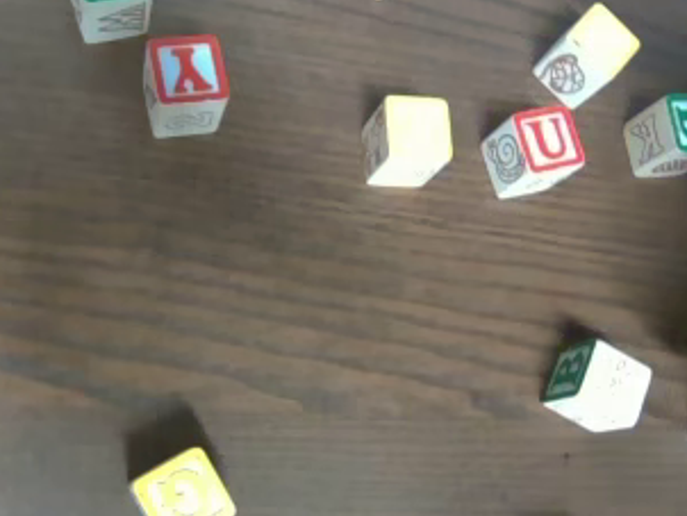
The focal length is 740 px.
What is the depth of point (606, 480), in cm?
34.8
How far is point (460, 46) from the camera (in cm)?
37.0
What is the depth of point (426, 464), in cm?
33.2
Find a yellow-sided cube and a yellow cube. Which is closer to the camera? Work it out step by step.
Yellow-sided cube: at (180, 494), depth ≈ 27.9 cm
Yellow cube: at (597, 48), depth ≈ 34.8 cm
Depths: 27.9 < 34.8
Answer: yellow-sided cube
